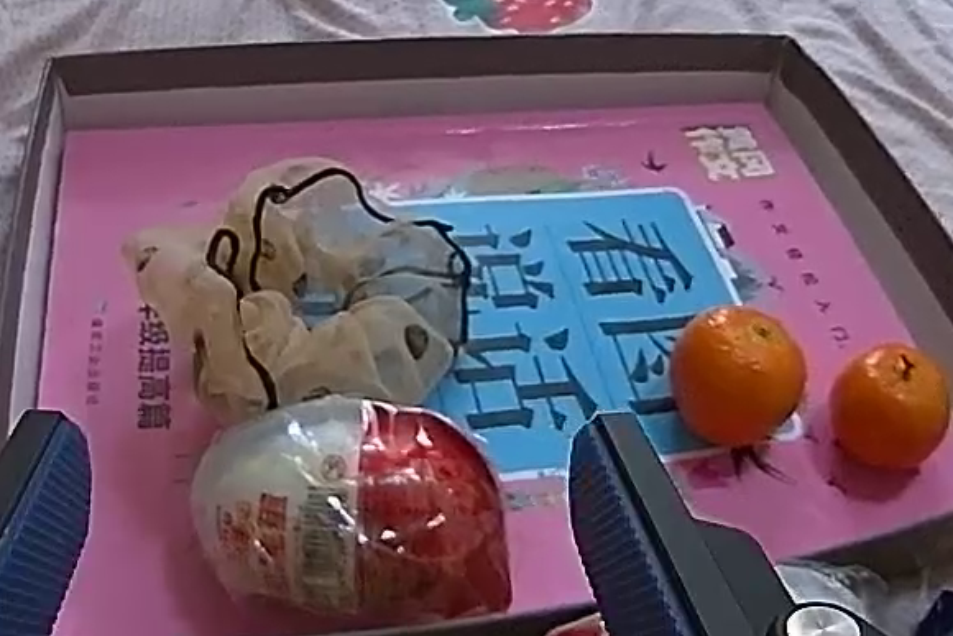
To centre the beige scrunchie by extending the frame, which side should I extend, left or right?
(1) left
(2) right
1
If the two vertical halves of the frame changed places, would the beige scrunchie be found to the left of the centre line?
(1) no
(2) yes
1
If this photo were flipped left to right, which half would the part of the shallow brown tray at (902, 206) appear in, left or right?
(1) left
(2) right
1
